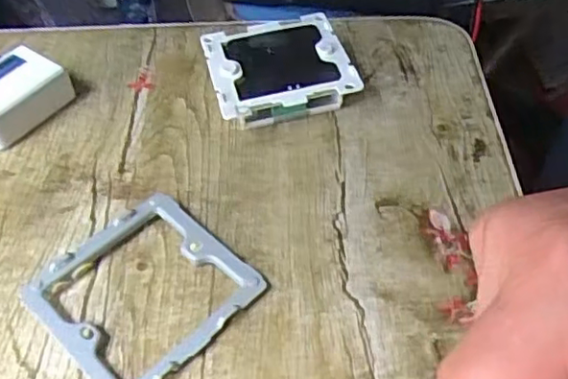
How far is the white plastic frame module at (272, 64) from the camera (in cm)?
38.8
